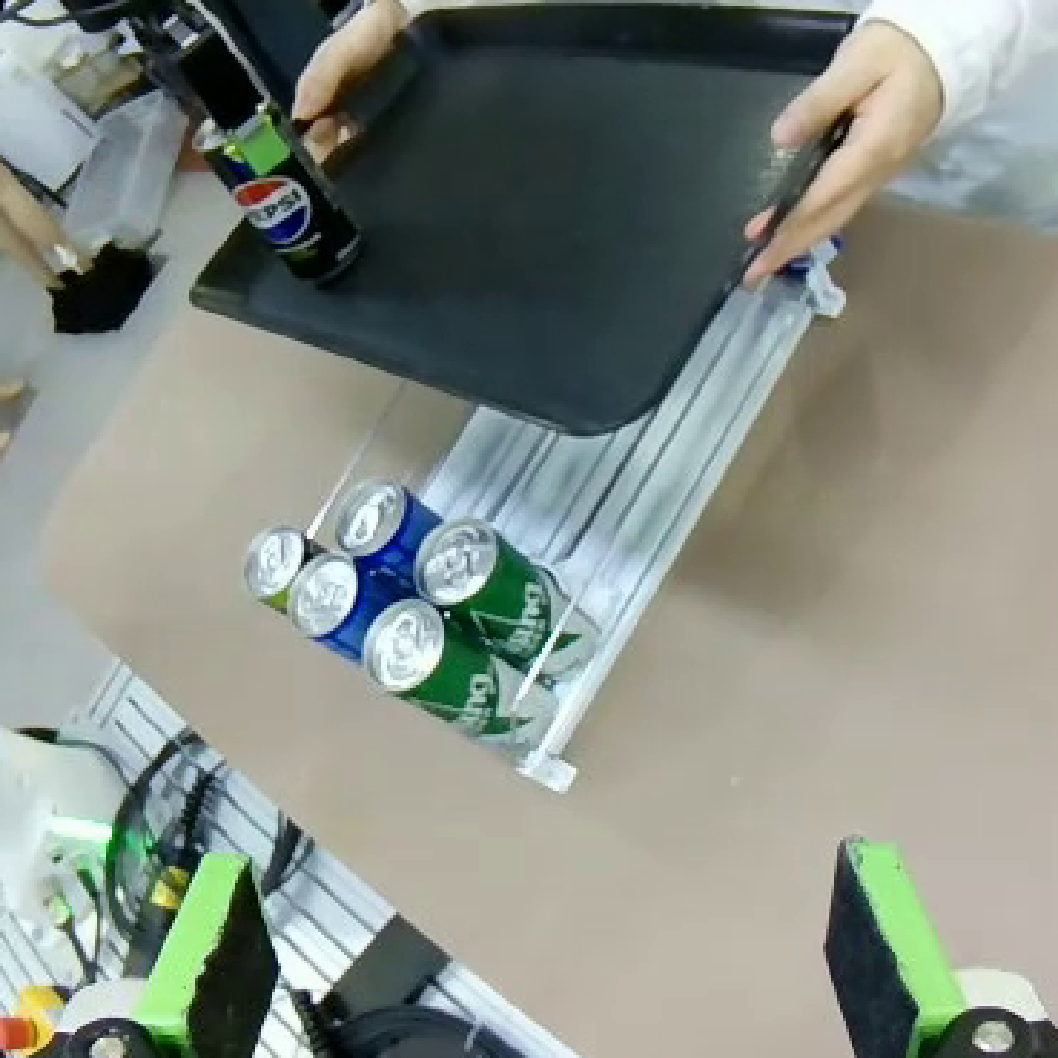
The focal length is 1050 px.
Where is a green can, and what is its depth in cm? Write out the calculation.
Pixel: (420, 658)
Opposite edges: (433, 713), (482, 646)
Size in the image = √((482 - 433)² + (713 - 646)²) = 83 px
Physical size ≈ 4.5 cm
Depth = focal length × physical size / size in the image = 1050 × 4.5 / 83 = 56.9 cm
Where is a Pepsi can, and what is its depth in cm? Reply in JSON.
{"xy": [293, 207], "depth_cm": 56.1}
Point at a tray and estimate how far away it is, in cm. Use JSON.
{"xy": [554, 173], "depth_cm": 58.7}
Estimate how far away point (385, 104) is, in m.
0.714
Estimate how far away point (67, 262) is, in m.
2.932
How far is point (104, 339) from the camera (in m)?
2.979
